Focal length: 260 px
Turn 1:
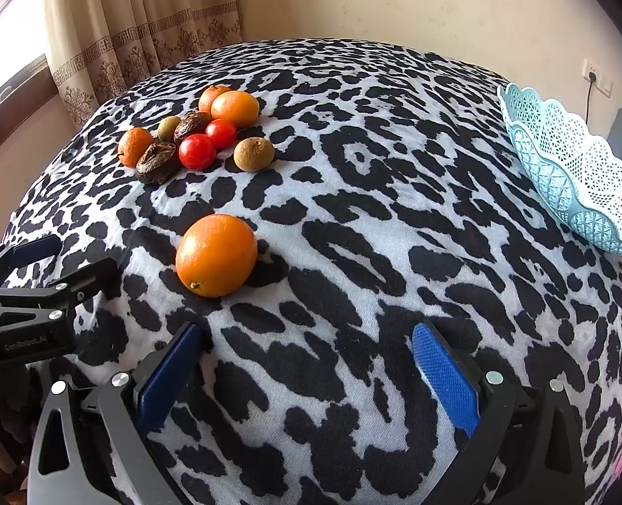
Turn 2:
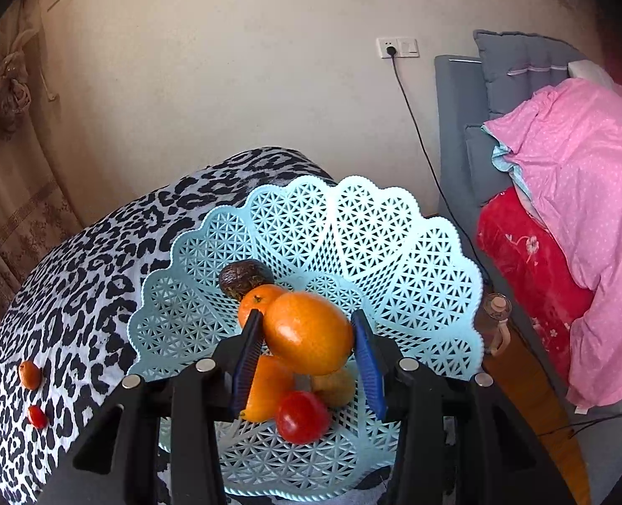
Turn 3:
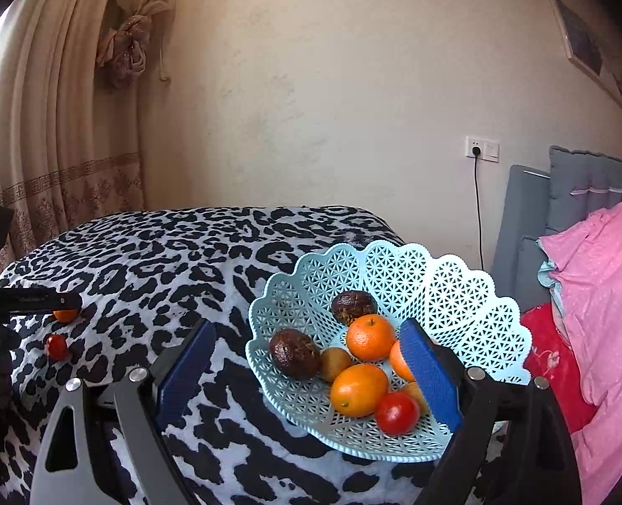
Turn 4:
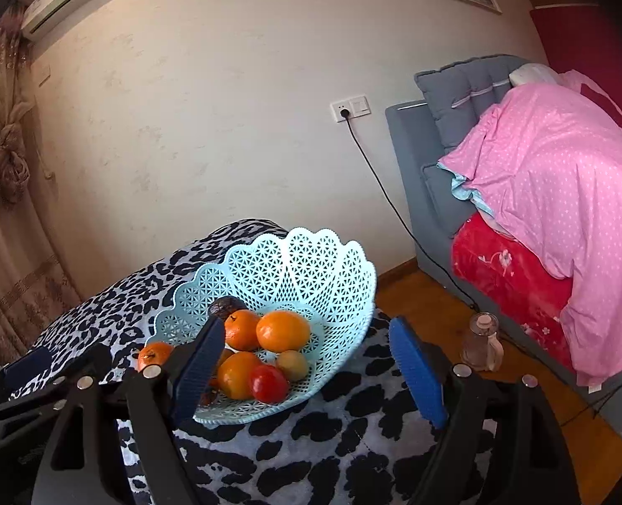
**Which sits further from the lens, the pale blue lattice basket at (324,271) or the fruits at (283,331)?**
the pale blue lattice basket

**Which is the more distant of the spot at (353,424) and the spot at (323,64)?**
the spot at (323,64)

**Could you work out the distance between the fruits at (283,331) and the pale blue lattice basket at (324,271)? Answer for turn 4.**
0.088 m

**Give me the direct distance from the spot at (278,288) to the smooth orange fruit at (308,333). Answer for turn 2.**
0.069 m

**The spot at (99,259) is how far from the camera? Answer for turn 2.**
0.306 m

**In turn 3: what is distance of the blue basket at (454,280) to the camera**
0.230 m

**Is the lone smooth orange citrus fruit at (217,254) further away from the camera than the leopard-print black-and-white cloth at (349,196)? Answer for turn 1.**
no

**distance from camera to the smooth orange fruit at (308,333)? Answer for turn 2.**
0.101 m

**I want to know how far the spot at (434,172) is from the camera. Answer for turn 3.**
0.925 m

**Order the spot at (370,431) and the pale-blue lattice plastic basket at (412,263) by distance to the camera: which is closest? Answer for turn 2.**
the spot at (370,431)

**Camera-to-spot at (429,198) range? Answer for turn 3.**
0.967 m

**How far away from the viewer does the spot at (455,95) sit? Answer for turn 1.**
0.239 m

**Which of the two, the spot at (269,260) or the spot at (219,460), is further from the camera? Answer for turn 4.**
the spot at (269,260)

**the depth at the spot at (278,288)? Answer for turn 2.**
0.167 m

